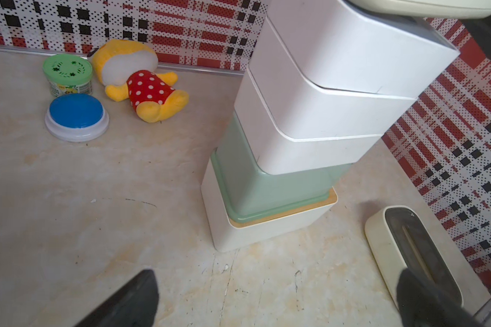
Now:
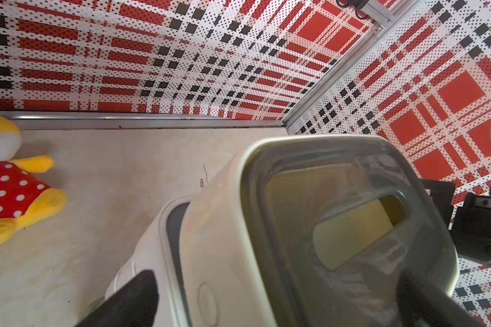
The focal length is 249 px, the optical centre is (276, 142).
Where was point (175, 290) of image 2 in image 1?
out of view
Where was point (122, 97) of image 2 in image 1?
[213, 54]
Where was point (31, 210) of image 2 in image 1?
[168, 101]
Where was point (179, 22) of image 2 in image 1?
out of view
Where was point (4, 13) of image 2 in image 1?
out of view
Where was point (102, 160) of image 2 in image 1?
[204, 92]
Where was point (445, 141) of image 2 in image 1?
out of view
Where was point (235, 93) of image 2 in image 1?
hidden
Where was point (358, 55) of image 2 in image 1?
out of view
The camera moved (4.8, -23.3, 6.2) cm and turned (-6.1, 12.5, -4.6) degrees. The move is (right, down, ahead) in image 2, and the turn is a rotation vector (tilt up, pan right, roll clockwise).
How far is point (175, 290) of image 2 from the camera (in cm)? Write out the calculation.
Same point in image 1: out of view, so can't triangulate
Estimated depth ≈ 13.1 cm
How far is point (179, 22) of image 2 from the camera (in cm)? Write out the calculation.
Same point in image 1: out of view, so can't triangulate
Estimated depth ≈ 46.1 cm
